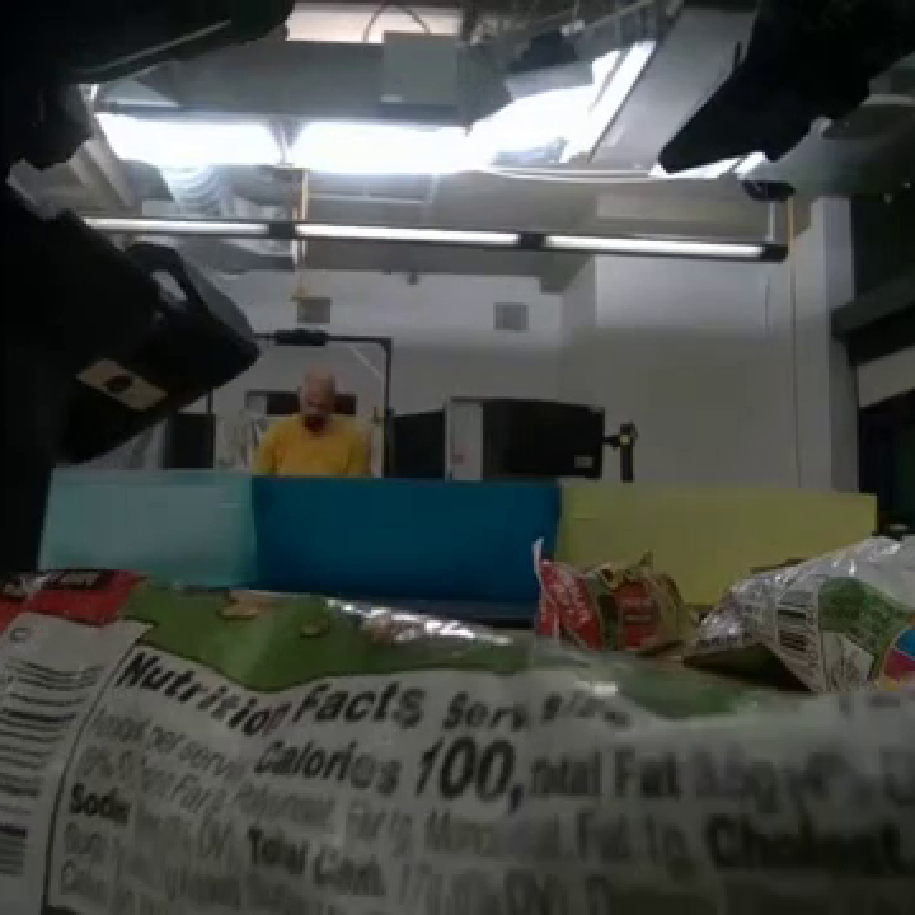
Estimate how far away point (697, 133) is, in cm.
42.1
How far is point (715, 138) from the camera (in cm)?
41.9
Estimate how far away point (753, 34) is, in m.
0.405
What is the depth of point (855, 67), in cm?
38.8
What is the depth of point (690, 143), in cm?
42.3
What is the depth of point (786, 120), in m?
0.404
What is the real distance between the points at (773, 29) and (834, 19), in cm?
2.7
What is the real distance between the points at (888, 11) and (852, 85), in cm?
9.9
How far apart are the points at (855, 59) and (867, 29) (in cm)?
2.3
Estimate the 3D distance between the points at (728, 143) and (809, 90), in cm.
4.1
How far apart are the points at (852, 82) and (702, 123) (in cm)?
8.1
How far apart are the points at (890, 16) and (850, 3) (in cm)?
3.2
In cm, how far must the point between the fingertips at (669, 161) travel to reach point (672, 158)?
0.7
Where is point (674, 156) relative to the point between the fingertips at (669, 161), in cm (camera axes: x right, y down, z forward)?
0.0, 0.0, -0.8
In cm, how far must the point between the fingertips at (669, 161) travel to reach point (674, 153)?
0.8
